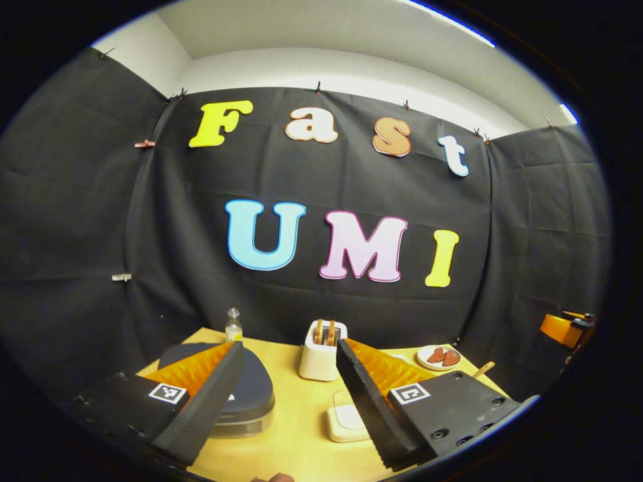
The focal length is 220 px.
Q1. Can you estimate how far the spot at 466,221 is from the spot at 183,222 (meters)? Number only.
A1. 1.251

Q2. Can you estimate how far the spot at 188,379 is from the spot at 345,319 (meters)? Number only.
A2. 0.791

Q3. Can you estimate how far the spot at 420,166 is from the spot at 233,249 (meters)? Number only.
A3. 0.920

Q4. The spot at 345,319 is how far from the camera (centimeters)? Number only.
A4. 78.9

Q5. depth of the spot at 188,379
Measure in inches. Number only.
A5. 2.6

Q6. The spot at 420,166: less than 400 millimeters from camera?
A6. no

